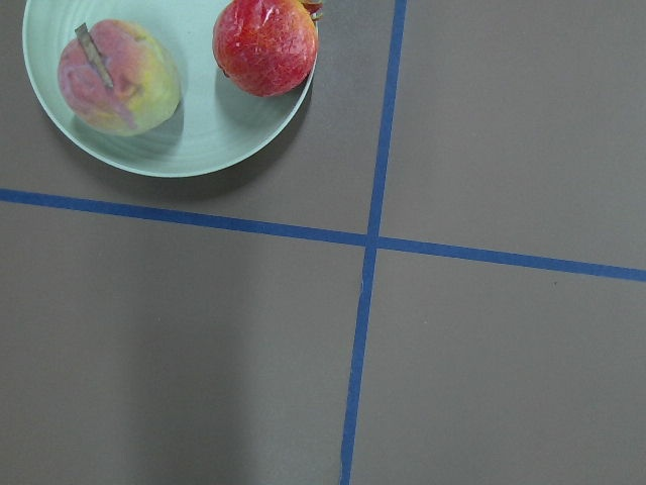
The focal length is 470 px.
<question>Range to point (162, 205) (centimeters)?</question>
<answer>Its depth is about 39.0 centimeters.</answer>
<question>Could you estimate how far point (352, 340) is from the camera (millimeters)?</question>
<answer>It's 399 millimeters away.</answer>
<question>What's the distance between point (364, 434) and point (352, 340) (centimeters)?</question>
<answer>Close to 8.1 centimeters.</answer>
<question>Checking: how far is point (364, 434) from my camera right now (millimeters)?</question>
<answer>Somewhere near 398 millimeters.</answer>
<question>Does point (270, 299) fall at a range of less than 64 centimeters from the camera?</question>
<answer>yes</answer>
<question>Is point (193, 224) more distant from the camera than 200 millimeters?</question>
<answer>yes</answer>
